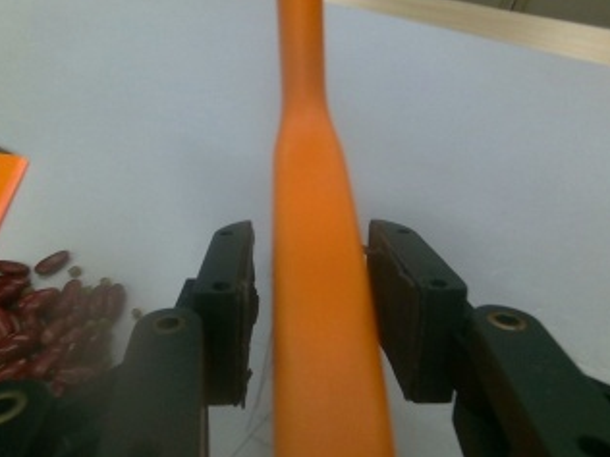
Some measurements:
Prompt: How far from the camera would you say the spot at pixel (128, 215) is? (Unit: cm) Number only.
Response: 20

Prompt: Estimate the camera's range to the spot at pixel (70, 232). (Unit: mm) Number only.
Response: 188

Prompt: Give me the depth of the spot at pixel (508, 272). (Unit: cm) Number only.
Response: 18

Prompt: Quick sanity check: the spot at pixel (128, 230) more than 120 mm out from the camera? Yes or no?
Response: yes

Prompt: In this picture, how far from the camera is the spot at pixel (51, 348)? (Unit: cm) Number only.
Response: 15

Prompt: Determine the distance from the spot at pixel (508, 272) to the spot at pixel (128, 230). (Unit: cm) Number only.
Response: 17

